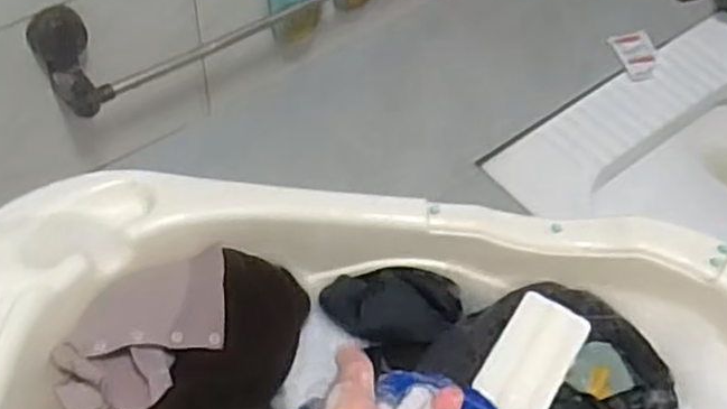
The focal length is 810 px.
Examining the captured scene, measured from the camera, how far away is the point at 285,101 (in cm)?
114.2

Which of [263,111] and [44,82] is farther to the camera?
[263,111]

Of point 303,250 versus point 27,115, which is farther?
point 27,115

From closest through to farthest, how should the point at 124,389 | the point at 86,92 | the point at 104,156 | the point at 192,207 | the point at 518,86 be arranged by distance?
1. the point at 124,389
2. the point at 192,207
3. the point at 86,92
4. the point at 104,156
5. the point at 518,86

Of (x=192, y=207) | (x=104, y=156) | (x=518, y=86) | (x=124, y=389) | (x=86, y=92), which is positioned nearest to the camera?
(x=124, y=389)

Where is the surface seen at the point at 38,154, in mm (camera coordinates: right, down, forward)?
(-406, -63, 993)

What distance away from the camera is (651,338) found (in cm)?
81.4

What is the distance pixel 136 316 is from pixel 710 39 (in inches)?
39.99

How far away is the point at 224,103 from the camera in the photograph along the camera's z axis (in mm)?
1139

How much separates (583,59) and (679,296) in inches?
20.84

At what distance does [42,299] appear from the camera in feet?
2.336

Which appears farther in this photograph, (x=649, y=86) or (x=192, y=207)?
(x=649, y=86)

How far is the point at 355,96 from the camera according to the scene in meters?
1.161

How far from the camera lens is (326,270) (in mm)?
822

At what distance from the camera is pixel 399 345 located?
31.36 inches

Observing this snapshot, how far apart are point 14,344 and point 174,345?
0.440 ft

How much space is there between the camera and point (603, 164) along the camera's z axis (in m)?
1.128

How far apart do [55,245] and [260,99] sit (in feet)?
1.521

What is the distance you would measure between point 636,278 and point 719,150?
59.5 cm

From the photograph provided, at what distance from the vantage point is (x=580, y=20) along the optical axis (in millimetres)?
1284

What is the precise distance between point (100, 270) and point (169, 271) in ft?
0.206

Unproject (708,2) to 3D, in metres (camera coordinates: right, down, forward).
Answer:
(0.576, -0.338, 1.358)

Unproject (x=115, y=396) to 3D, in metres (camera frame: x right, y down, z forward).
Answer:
(-0.219, 0.168, 0.716)
